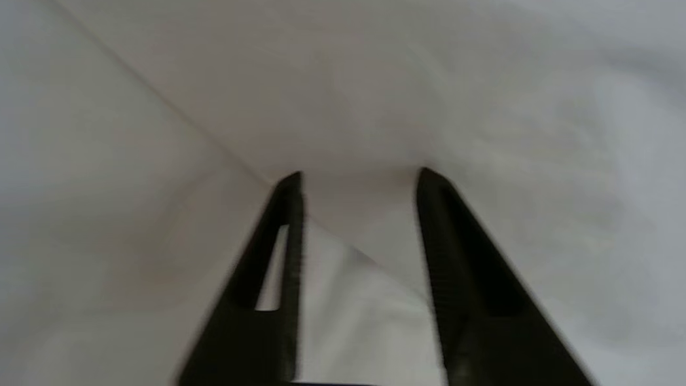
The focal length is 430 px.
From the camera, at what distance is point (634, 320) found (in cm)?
17.2

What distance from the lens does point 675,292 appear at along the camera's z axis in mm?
164

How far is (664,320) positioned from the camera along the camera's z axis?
172 millimetres

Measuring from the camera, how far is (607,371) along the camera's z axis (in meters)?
0.185

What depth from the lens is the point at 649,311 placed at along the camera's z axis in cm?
16.9

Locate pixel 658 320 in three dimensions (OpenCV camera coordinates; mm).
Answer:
(123, 50, 172)

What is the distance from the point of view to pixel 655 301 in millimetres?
166

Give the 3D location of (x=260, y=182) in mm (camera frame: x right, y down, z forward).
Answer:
(-27, -3, 135)

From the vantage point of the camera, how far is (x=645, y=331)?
0.177 metres

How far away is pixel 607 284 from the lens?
16.1cm
